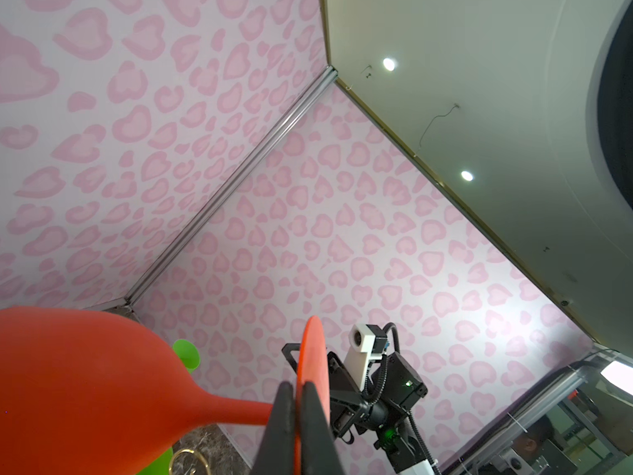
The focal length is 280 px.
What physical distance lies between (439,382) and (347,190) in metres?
0.60

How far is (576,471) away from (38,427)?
3.109ft

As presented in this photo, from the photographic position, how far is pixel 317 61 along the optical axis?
0.78 m

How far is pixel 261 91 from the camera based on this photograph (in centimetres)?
67.9

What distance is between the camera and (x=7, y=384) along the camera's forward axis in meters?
0.10

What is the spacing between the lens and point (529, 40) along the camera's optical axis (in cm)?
161.6

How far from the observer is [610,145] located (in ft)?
6.14

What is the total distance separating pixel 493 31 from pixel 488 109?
0.55 metres

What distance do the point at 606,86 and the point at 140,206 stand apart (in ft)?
7.97

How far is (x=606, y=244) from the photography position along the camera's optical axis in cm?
231.2

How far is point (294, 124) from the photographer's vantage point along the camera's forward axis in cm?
86.2

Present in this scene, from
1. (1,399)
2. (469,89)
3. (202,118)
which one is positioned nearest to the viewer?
(1,399)

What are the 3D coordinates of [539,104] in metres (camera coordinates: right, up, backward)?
(1.365, 0.765, -1.840)

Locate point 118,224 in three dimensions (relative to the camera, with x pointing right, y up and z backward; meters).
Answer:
(-0.456, 0.027, -0.608)

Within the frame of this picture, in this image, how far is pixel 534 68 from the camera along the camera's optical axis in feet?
5.58

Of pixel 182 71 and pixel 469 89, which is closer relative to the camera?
pixel 182 71

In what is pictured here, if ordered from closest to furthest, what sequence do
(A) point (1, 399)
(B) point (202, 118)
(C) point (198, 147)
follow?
1. (A) point (1, 399)
2. (B) point (202, 118)
3. (C) point (198, 147)

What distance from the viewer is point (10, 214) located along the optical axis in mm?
393

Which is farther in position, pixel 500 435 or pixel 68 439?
pixel 500 435

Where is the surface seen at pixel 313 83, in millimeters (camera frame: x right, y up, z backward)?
(-12, 430, -839)

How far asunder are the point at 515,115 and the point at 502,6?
26.69 inches

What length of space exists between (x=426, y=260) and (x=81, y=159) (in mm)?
850

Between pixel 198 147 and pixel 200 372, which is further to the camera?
pixel 200 372
